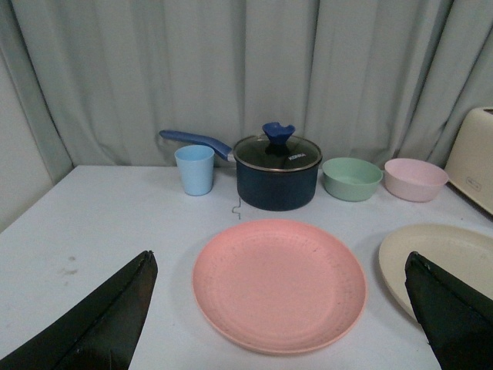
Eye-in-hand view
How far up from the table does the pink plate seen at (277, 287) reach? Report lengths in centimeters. It stands 2.7cm high.
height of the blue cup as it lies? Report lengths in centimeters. It's 8.6cm tall.
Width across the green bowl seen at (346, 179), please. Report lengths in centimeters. 11.3cm or so.
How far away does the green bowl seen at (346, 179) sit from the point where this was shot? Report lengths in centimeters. Roughly 67.4cm.
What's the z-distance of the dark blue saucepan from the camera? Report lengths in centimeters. Close to 54.3cm.
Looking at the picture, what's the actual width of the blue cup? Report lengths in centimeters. Roughly 6.6cm.
